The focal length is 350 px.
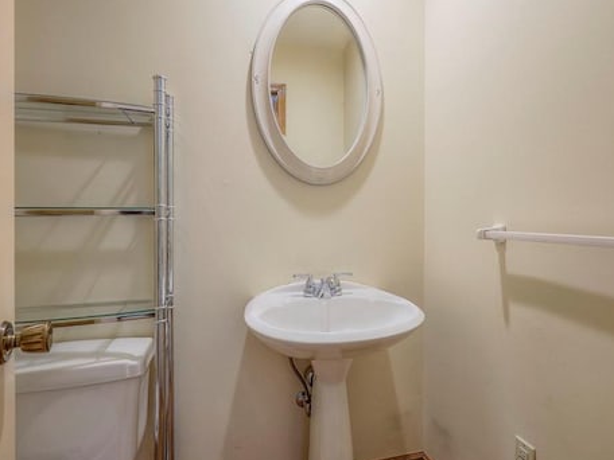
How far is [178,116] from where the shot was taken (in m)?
1.20

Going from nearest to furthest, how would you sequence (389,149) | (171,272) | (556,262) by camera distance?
1. (556,262)
2. (171,272)
3. (389,149)

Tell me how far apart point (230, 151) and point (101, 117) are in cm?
40

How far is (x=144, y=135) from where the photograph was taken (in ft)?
3.86

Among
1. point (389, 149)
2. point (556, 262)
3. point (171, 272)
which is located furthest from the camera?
point (389, 149)

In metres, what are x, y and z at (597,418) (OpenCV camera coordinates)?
(0.64, 0.42, 0.76)

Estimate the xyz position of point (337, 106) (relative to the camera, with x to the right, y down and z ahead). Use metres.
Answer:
(0.12, -0.47, 1.32)

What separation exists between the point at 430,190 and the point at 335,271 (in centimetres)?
49

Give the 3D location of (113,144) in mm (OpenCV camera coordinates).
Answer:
(-608, -274, 1156)

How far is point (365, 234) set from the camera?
4.44 feet

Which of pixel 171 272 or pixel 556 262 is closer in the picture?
pixel 556 262

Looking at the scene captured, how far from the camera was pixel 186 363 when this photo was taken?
4.01 feet

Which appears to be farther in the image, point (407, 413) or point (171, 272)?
point (407, 413)

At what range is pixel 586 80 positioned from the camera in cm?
75

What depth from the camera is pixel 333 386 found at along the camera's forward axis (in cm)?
110

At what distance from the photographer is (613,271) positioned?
710mm

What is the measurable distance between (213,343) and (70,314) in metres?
0.42

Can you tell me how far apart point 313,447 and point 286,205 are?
794 millimetres

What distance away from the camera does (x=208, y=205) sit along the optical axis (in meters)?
1.22

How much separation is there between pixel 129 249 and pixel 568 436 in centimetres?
131

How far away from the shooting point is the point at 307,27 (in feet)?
4.22

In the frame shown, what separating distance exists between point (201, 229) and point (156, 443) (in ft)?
2.11
